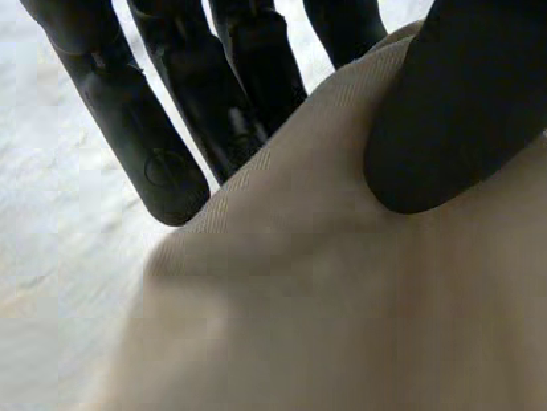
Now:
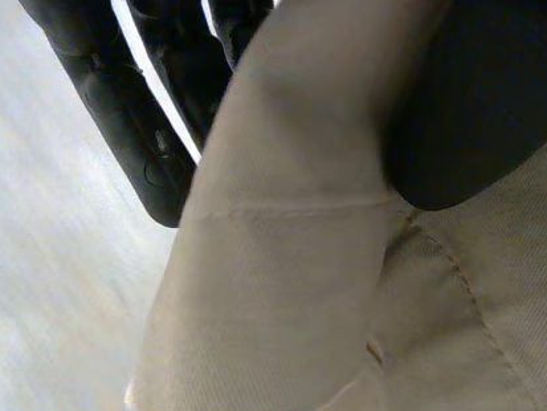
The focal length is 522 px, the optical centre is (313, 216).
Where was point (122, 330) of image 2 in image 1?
[41, 315]
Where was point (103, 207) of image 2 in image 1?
[39, 175]
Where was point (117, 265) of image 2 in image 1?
[45, 240]
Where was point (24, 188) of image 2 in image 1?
out of view
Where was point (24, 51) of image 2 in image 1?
out of view
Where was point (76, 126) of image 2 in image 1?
[19, 86]
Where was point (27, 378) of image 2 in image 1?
out of view
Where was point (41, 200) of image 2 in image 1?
out of view
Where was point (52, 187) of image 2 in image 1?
out of view
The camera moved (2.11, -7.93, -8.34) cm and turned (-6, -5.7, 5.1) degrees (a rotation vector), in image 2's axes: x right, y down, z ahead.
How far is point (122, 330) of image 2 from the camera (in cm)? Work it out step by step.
In image 1: (41, 315)
Lens distortion: small
With the camera's turn undone = (41, 315) rotated by (6, 5.7, -5.1) degrees = (114, 276)
Disparity in y = 276 - 330 = -54 px
Pixels from centre = 276 - 216 = 60 px
Depth = (focal length × move down - pixels from centre × move ahead) / disparity = (522 × (-7.93) - 60 × (-8.34)) / (-54) = (-4139.46 - (-500.4)) / (-54) = -3639.06 / (-54) = 67.4 cm
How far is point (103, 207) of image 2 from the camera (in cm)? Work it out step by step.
In image 1: (39, 175)
Lens distortion: small
With the camera's turn undone = (39, 175) rotated by (6, 5.7, -5.1) degrees = (95, 144)
Disparity in y = 144 - 207 = -63 px
Pixels from centre = 144 - 216 = -72 px
Depth = (focal length × move down - pixels from centre × move ahead) / disparity = (522 × (-7.93) - (-72) × (-8.34)) / (-63) = (-4139.46 - 600.48) / (-63) = -4739.94 / (-63) = 75.2 cm
